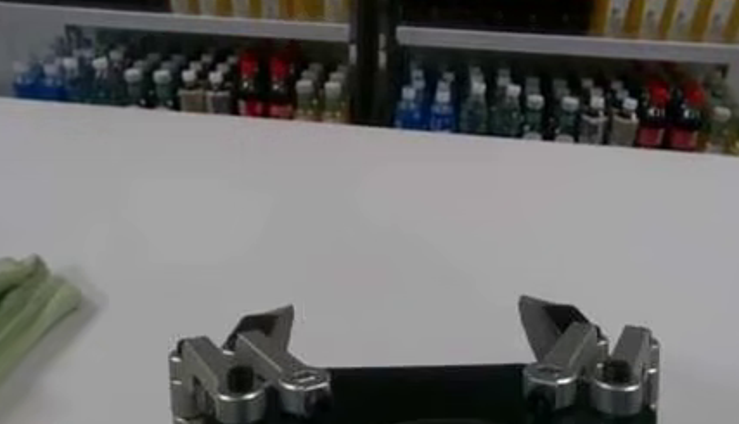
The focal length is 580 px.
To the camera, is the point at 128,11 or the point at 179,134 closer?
the point at 179,134

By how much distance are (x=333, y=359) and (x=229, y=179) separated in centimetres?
24.1

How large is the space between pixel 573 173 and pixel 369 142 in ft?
0.69

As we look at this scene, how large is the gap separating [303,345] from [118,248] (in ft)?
0.60

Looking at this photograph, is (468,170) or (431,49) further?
(431,49)

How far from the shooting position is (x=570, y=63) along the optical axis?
148.5 cm

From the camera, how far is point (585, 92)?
1.39 m

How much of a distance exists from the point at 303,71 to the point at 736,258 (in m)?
1.17

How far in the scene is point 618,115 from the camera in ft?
4.32

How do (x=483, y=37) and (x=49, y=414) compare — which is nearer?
(x=49, y=414)

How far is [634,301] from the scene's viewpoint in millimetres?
415

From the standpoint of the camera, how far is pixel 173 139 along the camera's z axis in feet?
2.00

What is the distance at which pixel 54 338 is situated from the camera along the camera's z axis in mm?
378

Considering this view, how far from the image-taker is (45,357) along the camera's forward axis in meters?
0.37

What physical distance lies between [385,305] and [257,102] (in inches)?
43.27

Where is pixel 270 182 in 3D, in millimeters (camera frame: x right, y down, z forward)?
(-91, -28, 539)

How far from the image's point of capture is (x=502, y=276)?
0.44 meters

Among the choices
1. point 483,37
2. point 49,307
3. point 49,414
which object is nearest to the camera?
point 49,414

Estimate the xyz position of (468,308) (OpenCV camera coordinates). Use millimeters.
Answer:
(70, 68, 407)

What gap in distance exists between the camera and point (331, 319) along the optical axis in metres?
0.40

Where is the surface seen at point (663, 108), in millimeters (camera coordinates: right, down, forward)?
(684, -241, 1290)

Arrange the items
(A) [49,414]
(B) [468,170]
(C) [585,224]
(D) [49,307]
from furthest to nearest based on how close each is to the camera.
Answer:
(B) [468,170] > (C) [585,224] > (D) [49,307] > (A) [49,414]

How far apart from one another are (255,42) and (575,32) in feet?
2.70
